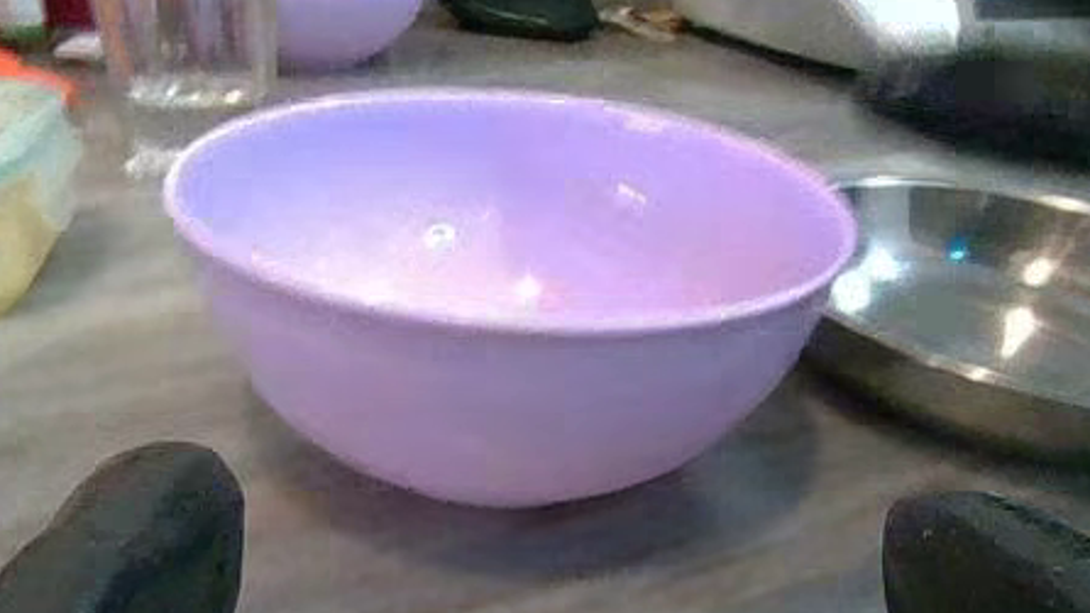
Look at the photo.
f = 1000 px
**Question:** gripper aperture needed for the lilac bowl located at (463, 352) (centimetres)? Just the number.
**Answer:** 11.0

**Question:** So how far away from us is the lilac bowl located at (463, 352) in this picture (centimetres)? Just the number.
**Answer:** 15.6

